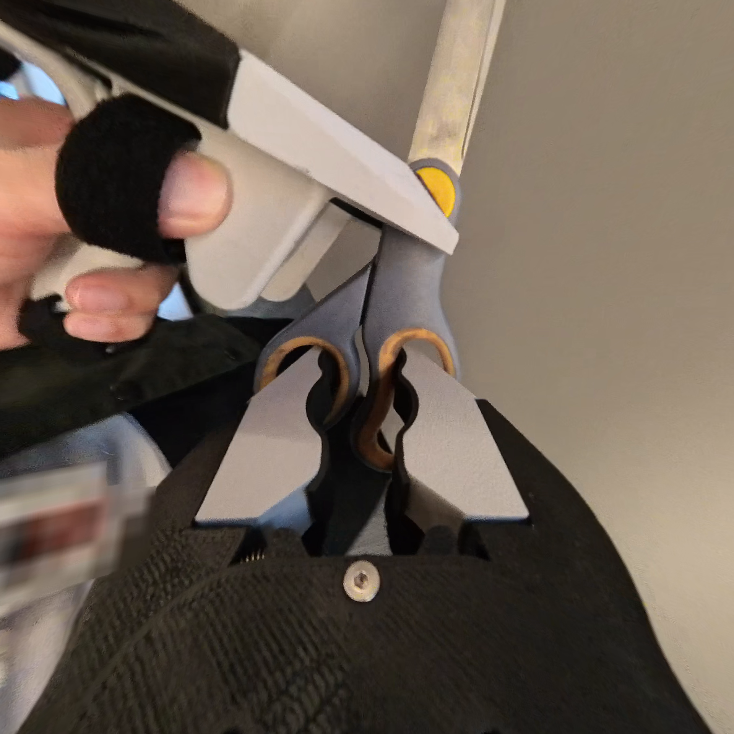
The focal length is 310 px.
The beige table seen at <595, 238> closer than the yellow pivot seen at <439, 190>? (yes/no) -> no
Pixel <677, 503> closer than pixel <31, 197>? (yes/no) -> no
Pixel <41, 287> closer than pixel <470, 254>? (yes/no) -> yes
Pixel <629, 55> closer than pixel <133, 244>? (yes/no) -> no
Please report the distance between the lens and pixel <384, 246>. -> about 10.4 centimeters
